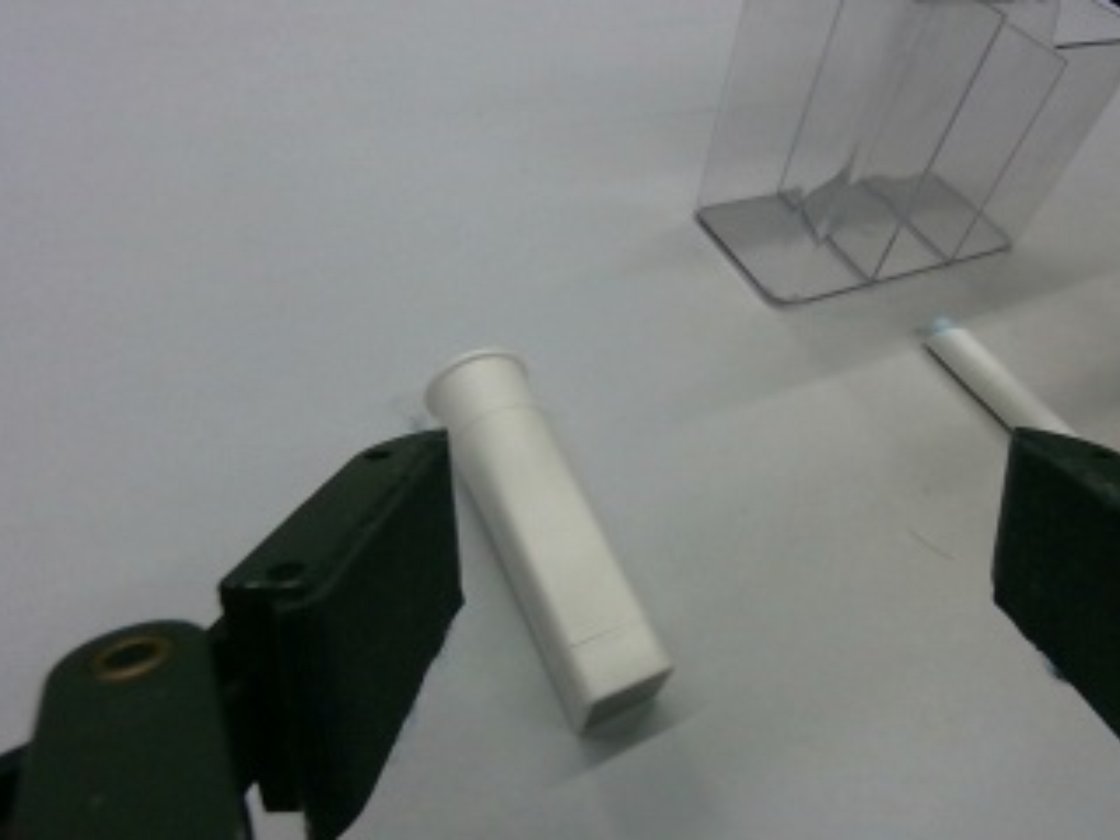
required jaw opening for the white tube (millimetres)	22
lens-to-white tube distance (millimetres)	163
